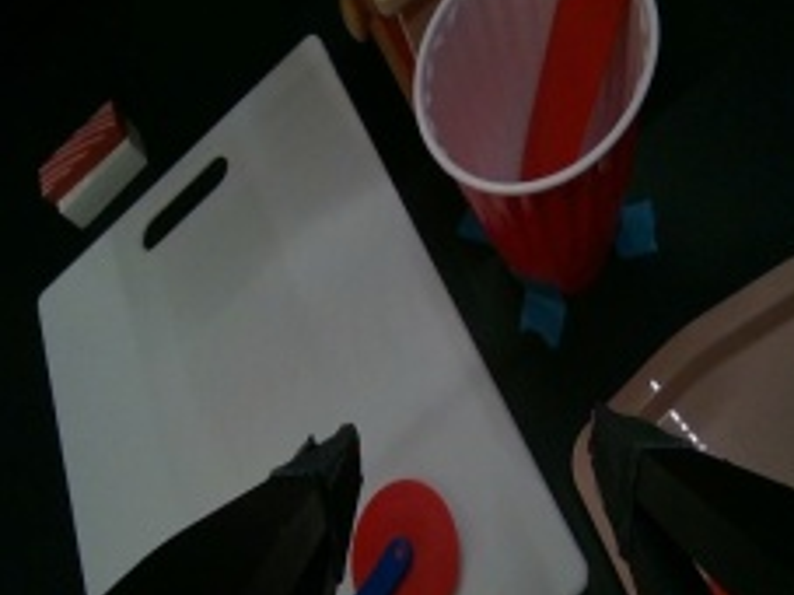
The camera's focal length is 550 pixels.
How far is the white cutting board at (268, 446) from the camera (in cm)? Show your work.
Physical span ~ 28.2 cm
Endpoints: (77, 545), (472, 343)
Span in the image = sqrt((472 - 77)**2 + (545 - 343)**2) = 444 px
Depth = focal length * physical span / span in the image = 550 * 28.2 / 444 = 34.9 cm
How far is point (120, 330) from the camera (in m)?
0.400
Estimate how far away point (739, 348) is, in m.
0.265
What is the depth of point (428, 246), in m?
0.340
